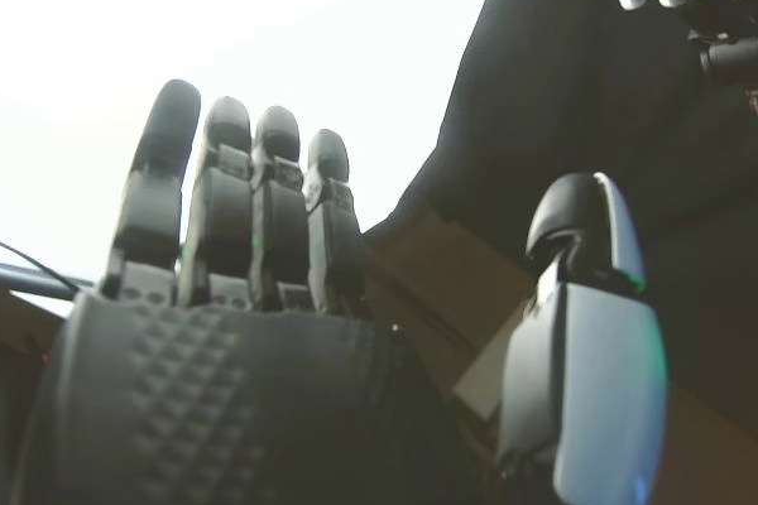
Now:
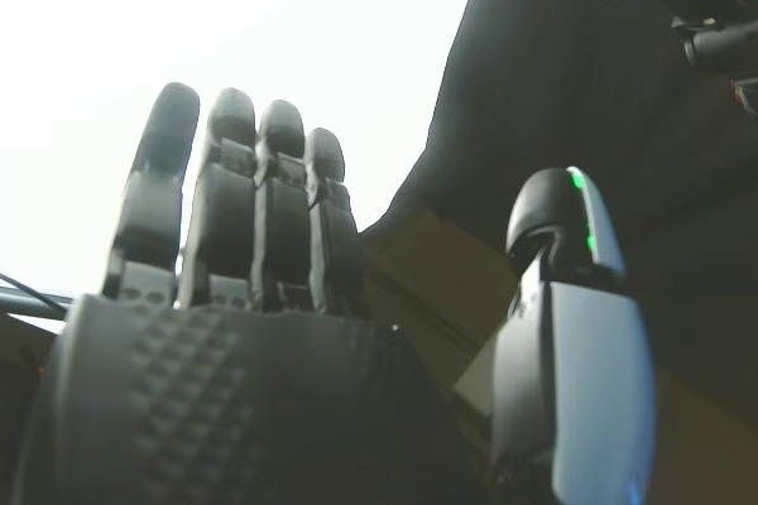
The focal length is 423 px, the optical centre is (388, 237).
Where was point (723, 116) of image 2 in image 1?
[730, 128]
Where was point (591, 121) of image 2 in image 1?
[600, 129]
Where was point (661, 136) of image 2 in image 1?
[668, 146]
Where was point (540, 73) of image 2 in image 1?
[550, 80]
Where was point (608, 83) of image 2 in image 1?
[617, 92]
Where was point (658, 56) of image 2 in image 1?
[668, 66]
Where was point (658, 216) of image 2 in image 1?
[663, 225]
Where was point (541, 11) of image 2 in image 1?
[553, 19]
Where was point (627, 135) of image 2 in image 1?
[634, 144]
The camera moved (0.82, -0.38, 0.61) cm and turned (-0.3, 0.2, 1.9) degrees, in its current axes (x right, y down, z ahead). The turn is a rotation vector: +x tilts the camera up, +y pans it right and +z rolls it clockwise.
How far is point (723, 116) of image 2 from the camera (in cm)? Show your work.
Match in image 1: (730, 128)
Lens distortion: too large to triangulate
Estimated depth ≈ 55.1 cm
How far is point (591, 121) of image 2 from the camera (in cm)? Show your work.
Match in image 1: (600, 129)
Lens distortion: small
Without the rotation = (600, 129) rotated by (0.3, -0.2, -1.9) degrees = (595, 120)
Parallax in x = 595 - 591 = 4 px, too small to triangulate
Estimated depth ≈ 65.0 cm
